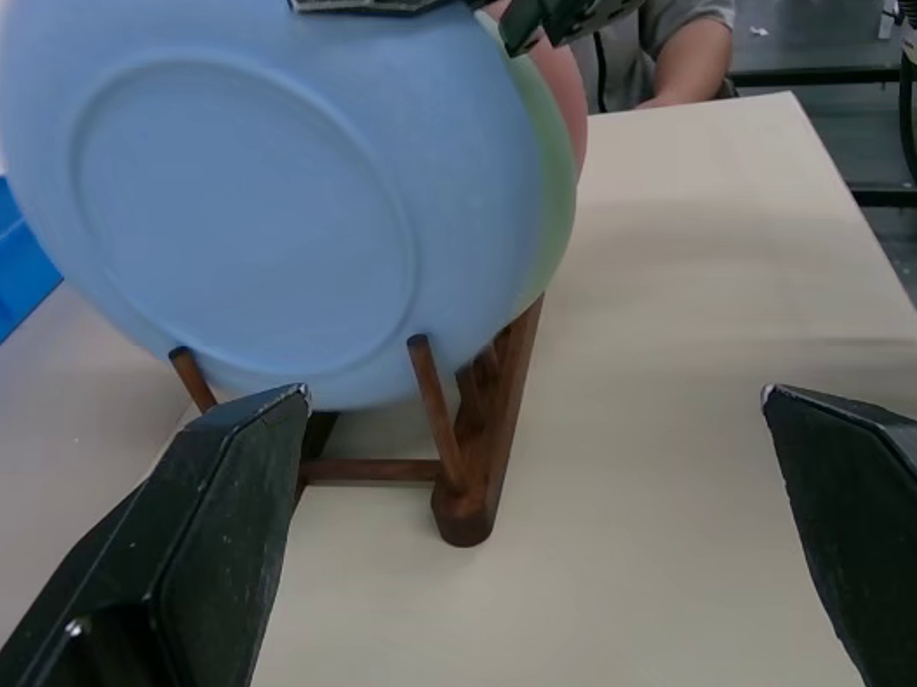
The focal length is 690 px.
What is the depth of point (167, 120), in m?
0.195
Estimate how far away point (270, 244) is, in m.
0.219
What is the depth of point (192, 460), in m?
0.072
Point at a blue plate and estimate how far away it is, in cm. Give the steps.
Pixel: (282, 192)
Opposite edges: (11, 182), (540, 182)
Size in the image = 540 - 11 = 529 px
True size ≈ 17.2 cm
Depth = focal length * true size / size in the image = 690 * 17.2 / 529 = 22.4 cm
